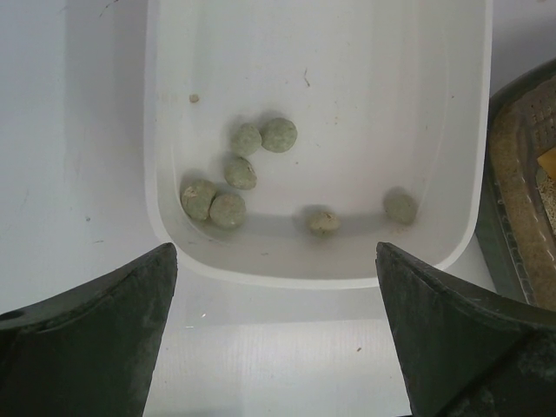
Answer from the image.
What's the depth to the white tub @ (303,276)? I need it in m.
0.264 m
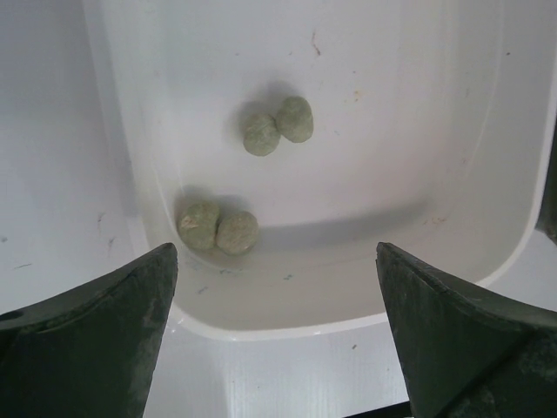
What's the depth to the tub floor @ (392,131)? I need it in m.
0.282 m
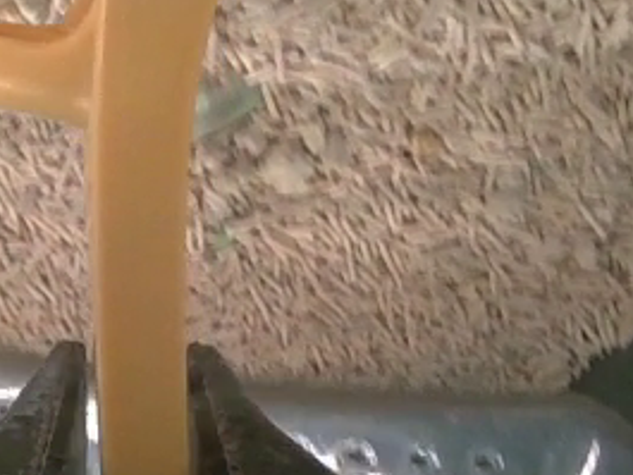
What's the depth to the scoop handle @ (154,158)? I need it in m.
0.080 m
